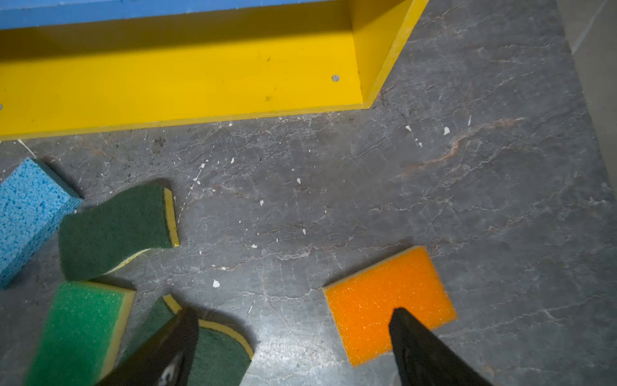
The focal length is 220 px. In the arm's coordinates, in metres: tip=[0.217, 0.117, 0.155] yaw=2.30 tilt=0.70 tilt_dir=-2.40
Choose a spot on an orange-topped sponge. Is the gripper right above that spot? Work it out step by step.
Orange-topped sponge: pixel (401, 282)
Spot straight below the gripper: (300, 276)
Gap right in the picture ≈ 0.104 m
Gap up in the picture ≈ -0.003 m
Picture right, in the arm's axes = (cos(yaw), sin(yaw)) = (cos(2.30), sin(2.30)) = (-0.666, 0.746)
Picture up, in the arm's axes = (-sin(yaw), cos(yaw)) = (-0.746, -0.666)
Move = gap right · picture right + gap up · picture up = 0.104 · (-0.666, 0.746) + (-0.003) · (-0.746, -0.666) = (-0.067, 0.080) m
Goal = tip + move = (0.217, 0.117) + (-0.067, 0.080) = (0.150, 0.197) m
Length of the move = √((-0.067)² + 0.080²) = 0.104 m
Lined up (within 0.02 m)? 0.104 ≥ 0.02, so no
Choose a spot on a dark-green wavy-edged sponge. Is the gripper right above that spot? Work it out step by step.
Dark-green wavy-edged sponge: pixel (103, 236)
Spot straight below the gripper: (300, 276)
Gap right in the picture ≈ -0.205 m
Gap up in the picture ≈ 0.039 m
Picture right, in the arm's axes = (cos(yaw), sin(yaw)) = (cos(2.30), sin(2.30)) = (-0.666, 0.746)
Picture up, in the arm's axes = (-sin(yaw), cos(yaw)) = (-0.746, -0.666)
Move = gap right · picture right + gap up · picture up = -0.205 · (-0.666, 0.746) + 0.039 · (-0.746, -0.666) = (0.107, -0.179) m
Goal = tip + move = (0.217, 0.117) + (0.107, -0.179) = (0.324, -0.062) m
Length of the move = √(0.107² + (-0.179)²) = 0.209 m
Lined up (within 0.02 m)? 0.209 ≥ 0.02, so no
